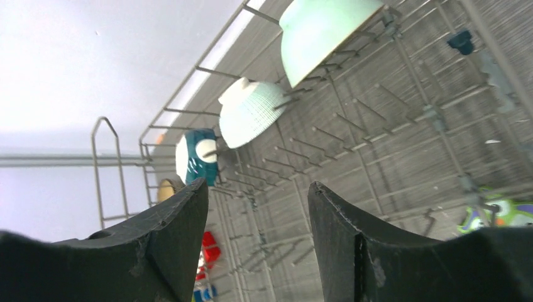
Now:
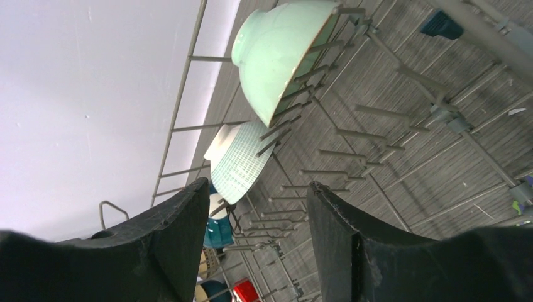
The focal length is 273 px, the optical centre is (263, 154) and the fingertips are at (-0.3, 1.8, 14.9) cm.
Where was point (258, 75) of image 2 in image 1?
[301, 42]
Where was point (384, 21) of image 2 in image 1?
[408, 30]
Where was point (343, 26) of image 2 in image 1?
[375, 22]
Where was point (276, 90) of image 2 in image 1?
[315, 57]
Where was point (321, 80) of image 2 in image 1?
[342, 63]
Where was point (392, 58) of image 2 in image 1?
[404, 62]
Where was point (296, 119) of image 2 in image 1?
[309, 90]
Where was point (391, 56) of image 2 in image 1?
[405, 61]
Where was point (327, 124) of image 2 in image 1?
[329, 104]
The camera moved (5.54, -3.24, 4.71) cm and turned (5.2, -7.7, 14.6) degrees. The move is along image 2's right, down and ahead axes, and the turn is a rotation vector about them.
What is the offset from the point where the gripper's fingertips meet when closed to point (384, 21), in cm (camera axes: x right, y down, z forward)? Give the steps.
In image 1: (408, 30)
Lens distortion: small
With the camera's turn undone = (408, 30) rotated by (-5.2, 7.7, -14.6) degrees = (415, 13)
Disparity in x = 415 - 384 = 31 px
Pixels from centre = 415 - 263 = 152 px
Depth = (focal length * move right - pixels from centre * move ahead) / disparity = (273 * 5.54 - 152 * 4.71) / 31 = (1512.42 - 715.92) / 31 = 796.5 / 31 = 25.7 cm
Right of the camera ~ 11.5 cm
Down from the camera ~ -12.7 cm
Offset = (right, down, depth) - fingertips = (11.5, -12.7, 25.7) - (-0.3, 1.8, 14.9) = (11.8, -14.5, 10.8) cm
Between the fingers? no
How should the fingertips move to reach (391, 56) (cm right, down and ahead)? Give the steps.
In image 1: (405, 61)
Lens distortion: small
With the camera's turn undone = (405, 61) rotated by (-5.2, 7.7, -14.6) degrees = (422, 43)
Disparity in x = 422 - 391 = 31 px
Pixels from centre = 422 - 263 = 159 px
Depth = (focal length * move right - pixels from centre * move ahead) / disparity = (273 * 5.54 - 159 * 4.71) / 31 = (1512.42 - 748.89) / 31 = 763.53 / 31 = 24.6 cm
Right of the camera ~ 11.7 cm
Down from the camera ~ -8.8 cm
Offset = (right, down, depth) - fingertips = (11.7, -8.8, 24.6) - (-0.3, 1.8, 14.9) = (12.0, -10.6, 9.7) cm
Between the fingers? no
